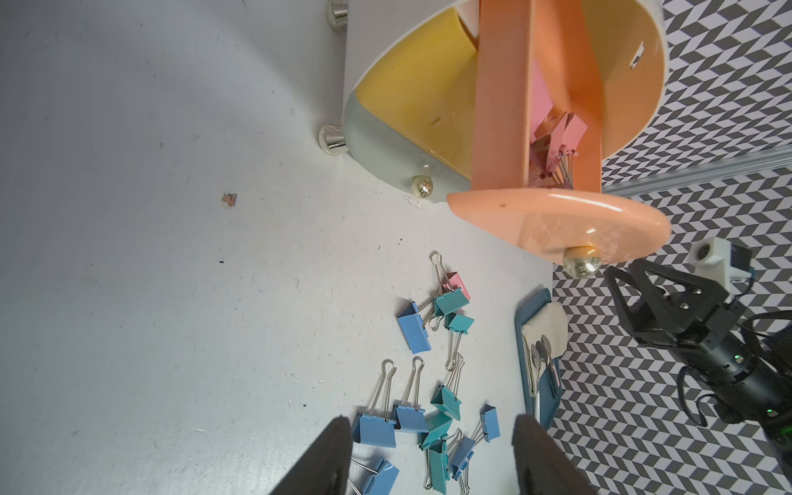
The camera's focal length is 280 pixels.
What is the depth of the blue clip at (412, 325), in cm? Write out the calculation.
Real size ≈ 5.5 cm
Edge pixels: (405, 309), (423, 351)
Size in the image = √((423 − 405)² + (351 − 309)²) = 46 px
Depth = focal length × real size ÷ size in the image = 280 × 5.5 ÷ 46 = 33.5 cm
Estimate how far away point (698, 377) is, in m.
0.338
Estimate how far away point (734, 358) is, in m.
0.295
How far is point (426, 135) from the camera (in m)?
0.213
